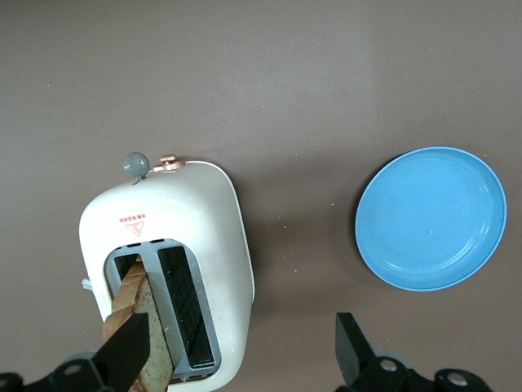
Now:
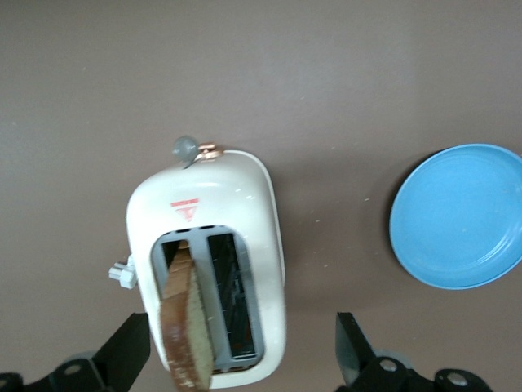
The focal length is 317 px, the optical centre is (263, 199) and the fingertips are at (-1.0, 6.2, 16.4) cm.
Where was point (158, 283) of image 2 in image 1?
[113, 297]
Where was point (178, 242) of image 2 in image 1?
[134, 255]
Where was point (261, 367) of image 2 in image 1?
[218, 375]
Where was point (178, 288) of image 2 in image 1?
[126, 302]
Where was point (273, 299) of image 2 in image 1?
[227, 308]
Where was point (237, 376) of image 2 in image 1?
[195, 385]
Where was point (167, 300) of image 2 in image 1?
[113, 315]
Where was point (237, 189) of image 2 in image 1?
[184, 204]
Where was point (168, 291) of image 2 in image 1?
[116, 305]
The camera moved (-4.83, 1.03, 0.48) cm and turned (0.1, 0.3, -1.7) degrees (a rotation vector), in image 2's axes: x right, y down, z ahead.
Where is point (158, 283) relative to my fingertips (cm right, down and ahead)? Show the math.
Same point in image 1: (113, 297)
Lens distortion: small
Corrected for the turn = (113, 297) rotated by (-0.1, -0.3, 1.7) degrees = (108, 293)
Parallax in x = 108 − 158 = -50 px
Pixels from centre = 108 − 263 = -155 px
Depth = (focal length × move right − pixels from centre × move ahead) ÷ parallax = (317 × (-4.83) − (-155) × 0.48) ÷ (-50) = (-1531.11 − (-74.4)) ÷ (-50) = -1456.71 ÷ (-50) = 29.1 cm
Right of the camera = (x − centre x) × depth ÷ focal length = (158 − 263) × 29.1 ÷ 317 = -9.6 cm
Down from the camera = (y − centre y) × depth ÷ focal length = (283 − 199) × 29.1 ÷ 317 = 7.7 cm
Offset = (right, down, depth) − fingertips = (-9.6, 7.7, 29.1) − (-1.0, 6.2, 16.4) = (-8.6, 1.5, 12.7) cm
If I closed now, would that point be between the fingertips? no
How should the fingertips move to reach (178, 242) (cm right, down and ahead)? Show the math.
Same point in image 1: (134, 255)
Lens distortion: small
Corrected for the turn = (134, 255) rotated by (-0.1, -0.3, 1.7) degrees = (130, 252)
Parallax in x = 130 − 178 = -48 px
Pixels from centre = 130 − 263 = -133 px
Depth = (focal length × move right − pixels from centre × move ahead) ÷ parallax = (317 × (-4.83) − (-133) × 0.48) ÷ (-48) = (-1531.11 − (-63.84)) ÷ (-48) = -1467.27 ÷ (-48) = 30.6 cm
Right of the camera = (x − centre x) × depth ÷ focal length = (178 − 263) × 30.6 ÷ 317 = -8.2 cm
Down from the camera = (y − centre y) × depth ÷ focal length = (242 − 199) × 30.6 ÷ 317 = 4.2 cm
Offset = (right, down, depth) − fingertips = (-8.2, 4.2, 30.6) − (-1.0, 6.2, 16.4) = (-7.2, -2.0, 14.2) cm
If I closed now, would that point be between the fingertips? no
